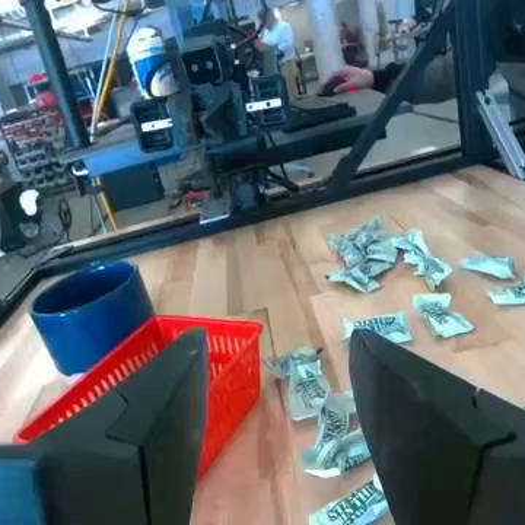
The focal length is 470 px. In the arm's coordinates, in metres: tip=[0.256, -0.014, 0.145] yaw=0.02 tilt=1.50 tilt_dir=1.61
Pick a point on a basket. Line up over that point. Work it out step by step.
Basket: pixel (232, 381)
Spot straight below the gripper: below the image
Error right in the image ≈ -0.050 m
Error up in the image ≈ 0.178 m
Image right, in the arm's axes = (cos(yaw), sin(yaw)) = (cos(0.02), sin(0.02)) = (1.000, 0.020)
Image up, in the arm's axes = (-sin(yaw), cos(yaw)) = (-0.020, 1.000)
Move = error right × image right + error up × image up = -0.050 × (1.000, 0.020) + 0.178 × (-0.020, 1.000) = (-0.054, 0.177) m
Goal = tip + move = (0.256, -0.014) + (-0.054, 0.177) = (0.202, 0.163) m
Distance to move = √((-0.054)² + 0.177²) = 0.185 m
Lined up before the move (within 0.02 m)? 0.185 ≥ 0.02, so no
